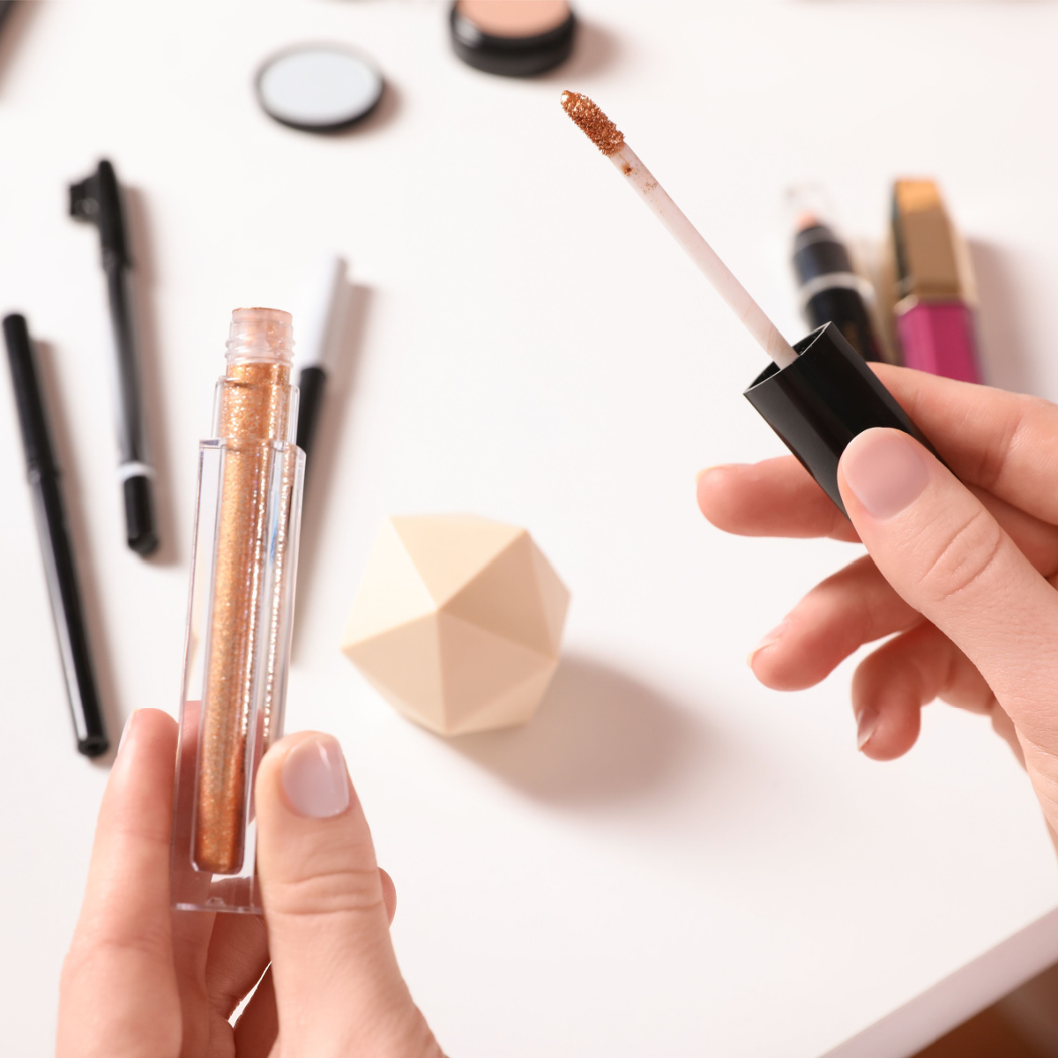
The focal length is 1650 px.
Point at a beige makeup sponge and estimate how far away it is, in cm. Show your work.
Position in the image: (458, 621)
Edges: (395, 517), (517, 723)
Apparent size = sqrt((517 - 395)^2 + (723 - 517)^2) = 239 px
True size: about 4.7 cm
Depth = focal length * true size / apparent size = 1650 * 4.7 / 239 = 32.4 cm
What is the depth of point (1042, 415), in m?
0.32
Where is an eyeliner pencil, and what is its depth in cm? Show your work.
Position in the image: (127, 384)
Edges: (99, 165), (146, 552)
Apparent size = sqrt((146 - 99)^2 + (552 - 165)^2) = 390 px
True size: about 9.3 cm
Depth = focal length * true size / apparent size = 1650 * 9.3 / 390 = 39.3 cm
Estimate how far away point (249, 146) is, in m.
0.46
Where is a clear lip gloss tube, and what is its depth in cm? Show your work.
Position in the image: (236, 614)
Edges: (211, 910), (265, 309)
Apparent size = sqrt((265 - 211)^2 + (910 - 309)^2) = 603 px
True size: about 9.8 cm
Depth = focal length * true size / apparent size = 1650 * 9.8 / 603 = 26.8 cm
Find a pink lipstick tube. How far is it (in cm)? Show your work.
Position in the image: (931, 286)
Edges: (912, 180), (948, 376)
Apparent size = sqrt((948 - 912)^2 + (376 - 180)^2) = 199 px
True size: about 4.9 cm
Depth = focal length * true size / apparent size = 1650 * 4.9 / 199 = 40.6 cm
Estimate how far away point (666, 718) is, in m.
0.34
